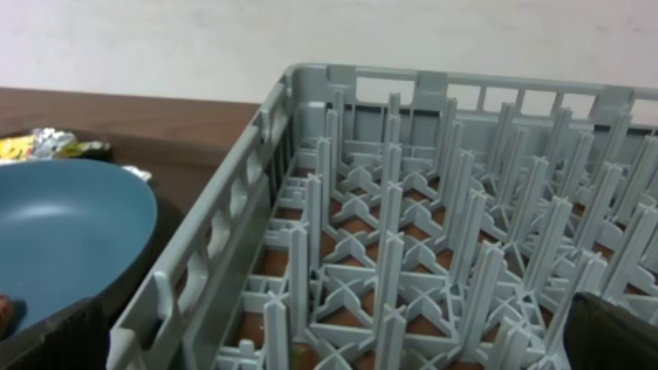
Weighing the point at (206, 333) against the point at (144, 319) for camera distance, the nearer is the point at (144, 319).
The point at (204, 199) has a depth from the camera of 9.9 in.
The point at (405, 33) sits 22.0 in from the camera.
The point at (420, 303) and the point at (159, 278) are 6.7 in apart.
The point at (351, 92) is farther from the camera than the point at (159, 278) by 10.7 in.
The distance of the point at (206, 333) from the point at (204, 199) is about 2.9 in.
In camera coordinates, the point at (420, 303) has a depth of 11.7 in.
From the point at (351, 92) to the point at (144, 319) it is 13.3 in.
